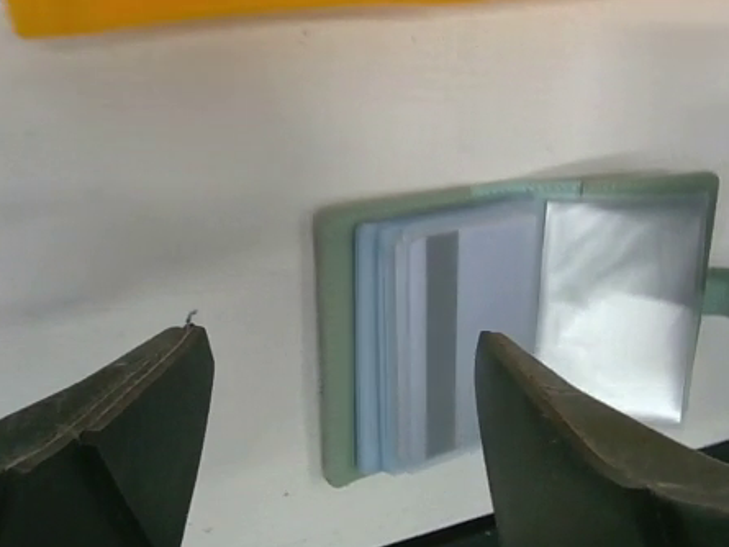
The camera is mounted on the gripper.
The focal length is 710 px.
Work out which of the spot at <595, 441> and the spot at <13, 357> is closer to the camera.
The spot at <595, 441>
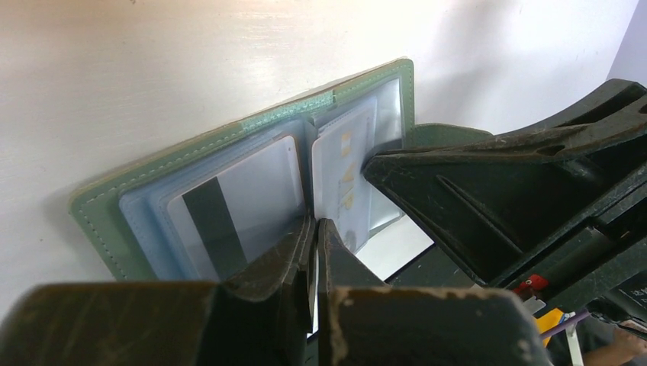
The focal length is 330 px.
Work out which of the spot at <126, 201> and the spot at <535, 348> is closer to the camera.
The spot at <535, 348>
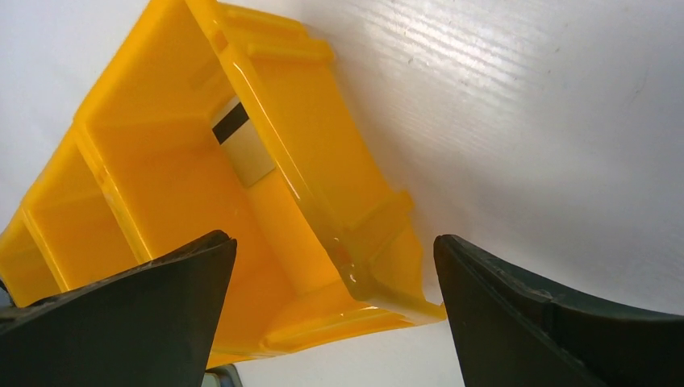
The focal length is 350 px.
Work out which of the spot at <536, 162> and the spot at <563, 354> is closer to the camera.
The spot at <563, 354>
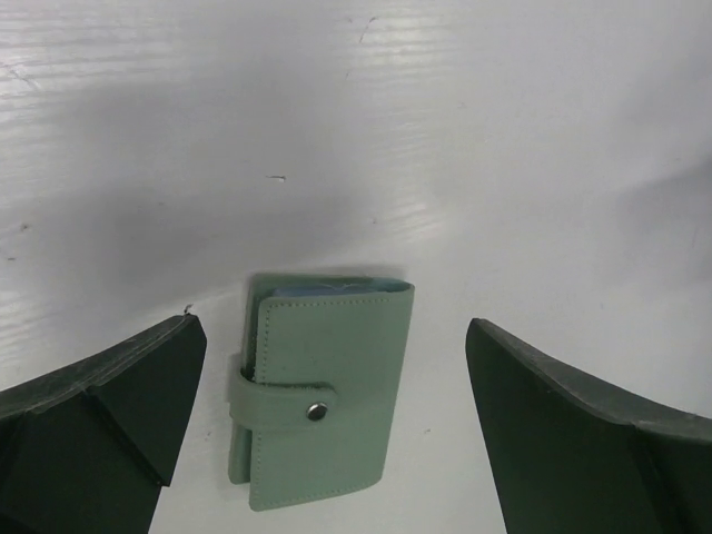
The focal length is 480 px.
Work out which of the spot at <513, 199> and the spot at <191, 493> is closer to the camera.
The spot at <191, 493>
